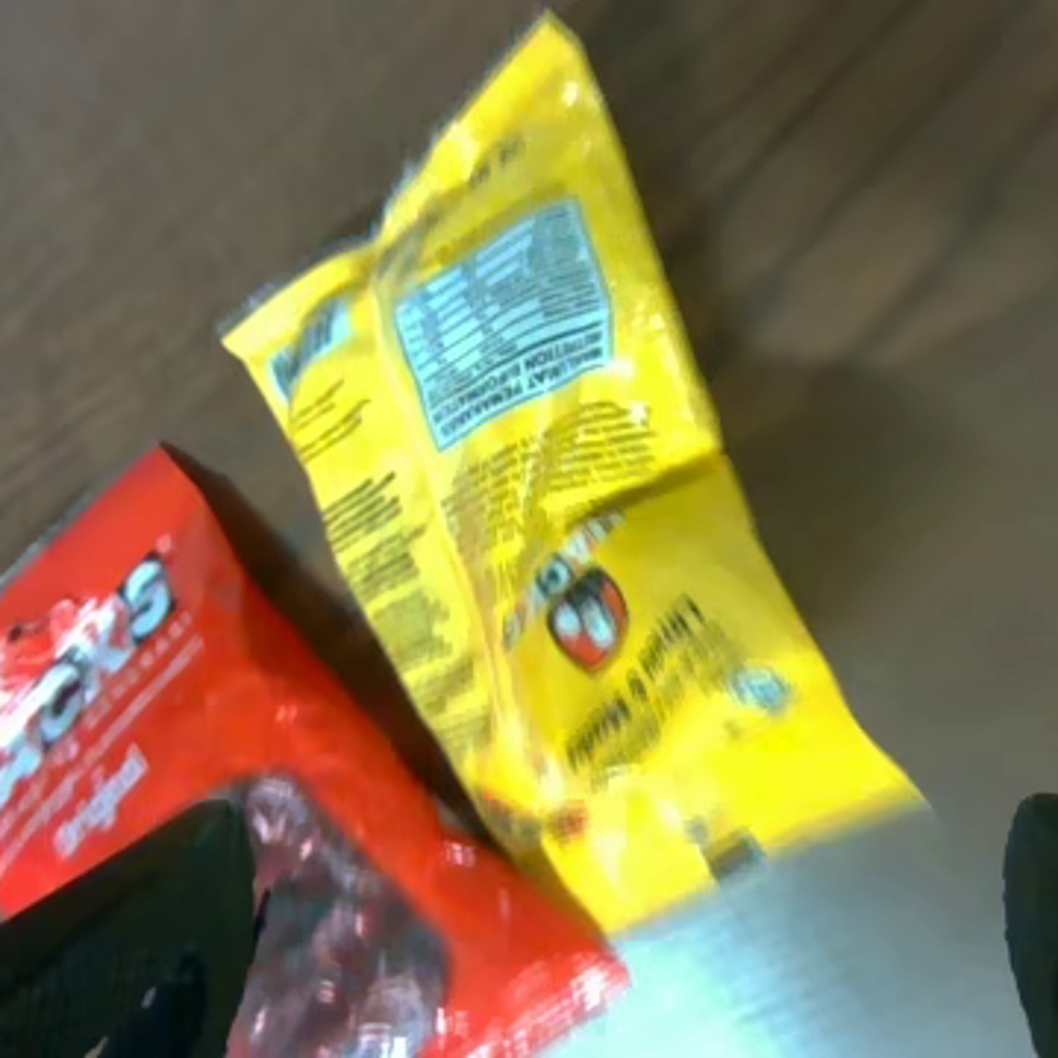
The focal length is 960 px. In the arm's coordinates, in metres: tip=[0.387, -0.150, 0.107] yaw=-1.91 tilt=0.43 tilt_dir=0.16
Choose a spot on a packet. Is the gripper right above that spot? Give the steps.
Packet: pixel (471, 365)
Where the gripper would land: (707, 704)
Gap right in the image ~ -0.045 m
Gap up in the image ~ 0.059 m
Image right, in the arm's axes = (cos(yaw), sin(yaw)) = (cos(-1.91), sin(-1.91)) = (-0.333, -0.943)
Image up, in the arm's axes = (-sin(yaw), cos(yaw)) = (0.943, -0.333)
Move = gap right * image right + gap up * image up = -0.045 * (-0.333, -0.943) + 0.059 * (0.943, -0.333) = (0.071, 0.023) m
Target = tip + move = (0.387, -0.150) + (0.071, 0.023) = (0.458, -0.127) m
Length of the move = sqrt(0.071**2 + 0.023**2) = 0.075 m
Lined up (within 0.02 m)? 0.075 >= 0.02, so no
